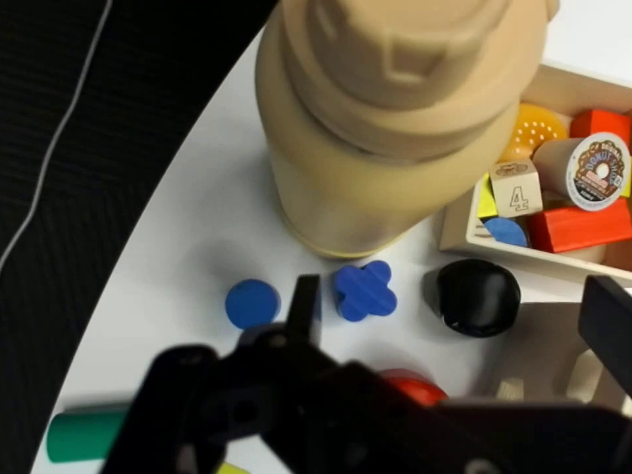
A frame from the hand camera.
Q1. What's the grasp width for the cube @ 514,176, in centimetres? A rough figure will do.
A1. roughly 3 cm

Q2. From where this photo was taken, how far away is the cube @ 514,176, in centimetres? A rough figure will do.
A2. I'd estimate 33 cm.

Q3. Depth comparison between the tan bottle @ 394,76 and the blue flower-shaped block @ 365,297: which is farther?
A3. The blue flower-shaped block, by depth.

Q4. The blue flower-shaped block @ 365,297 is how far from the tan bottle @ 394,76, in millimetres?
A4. It's about 219 mm.

